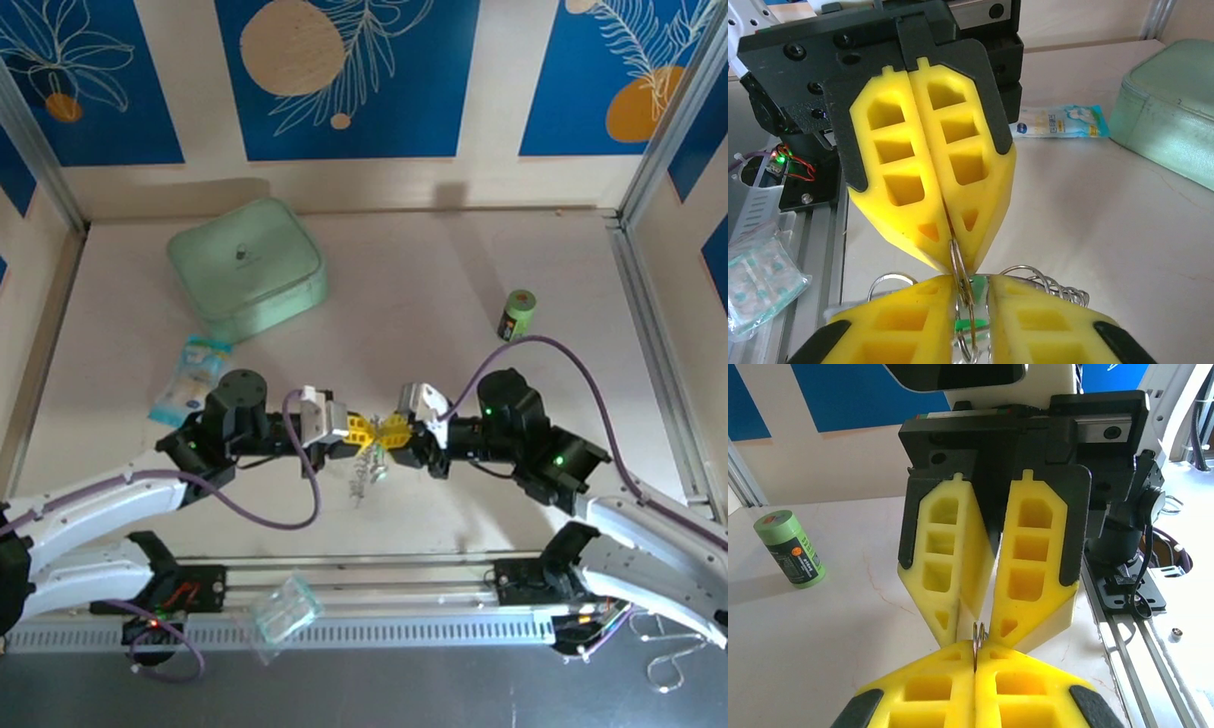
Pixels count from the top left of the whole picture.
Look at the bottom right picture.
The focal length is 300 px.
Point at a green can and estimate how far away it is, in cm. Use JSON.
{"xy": [789, 549], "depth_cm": 39.7}
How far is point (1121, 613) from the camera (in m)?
0.342
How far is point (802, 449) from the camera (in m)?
0.678
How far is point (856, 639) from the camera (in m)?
0.355
